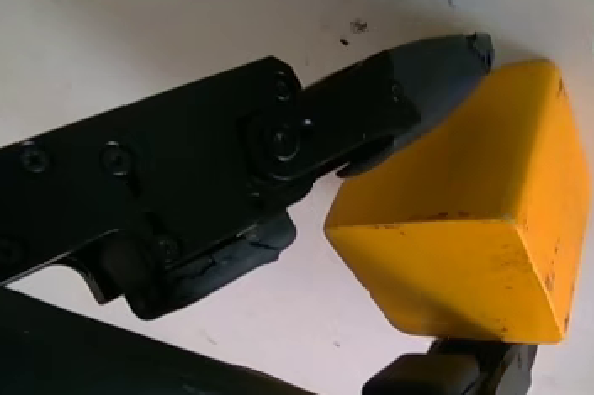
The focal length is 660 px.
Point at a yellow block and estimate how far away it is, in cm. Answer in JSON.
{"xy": [461, 234], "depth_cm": 12.9}
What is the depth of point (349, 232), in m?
0.139
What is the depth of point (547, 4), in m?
0.140
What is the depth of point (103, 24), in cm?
19.4
